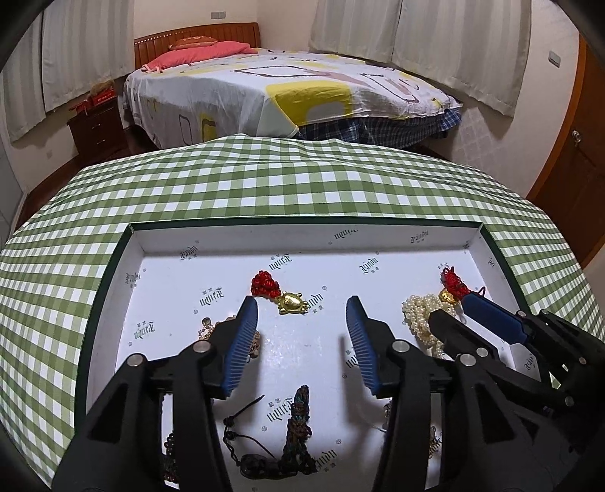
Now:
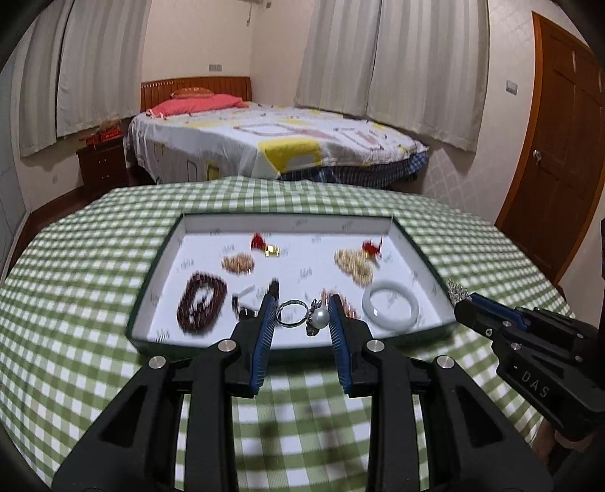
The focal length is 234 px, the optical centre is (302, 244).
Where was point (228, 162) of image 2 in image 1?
[226, 115]
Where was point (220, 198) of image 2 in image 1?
[205, 174]
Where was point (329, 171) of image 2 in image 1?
[361, 124]
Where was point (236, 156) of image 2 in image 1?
[236, 106]
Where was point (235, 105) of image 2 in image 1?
[241, 52]
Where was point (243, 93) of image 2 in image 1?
[251, 40]
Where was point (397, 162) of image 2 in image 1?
[432, 117]
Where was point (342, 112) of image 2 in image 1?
[364, 57]
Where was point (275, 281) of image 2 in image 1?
[302, 389]
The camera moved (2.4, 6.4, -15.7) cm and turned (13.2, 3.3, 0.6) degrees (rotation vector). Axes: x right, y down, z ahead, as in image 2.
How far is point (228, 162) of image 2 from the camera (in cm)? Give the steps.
Same point in image 1: (226, 115)
Lens distortion: too large to triangulate
Depth ≈ 60.8 cm
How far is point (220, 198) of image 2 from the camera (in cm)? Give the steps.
Same point in image 1: (205, 174)
Lens distortion: too large to triangulate
Depth ≈ 41.2 cm
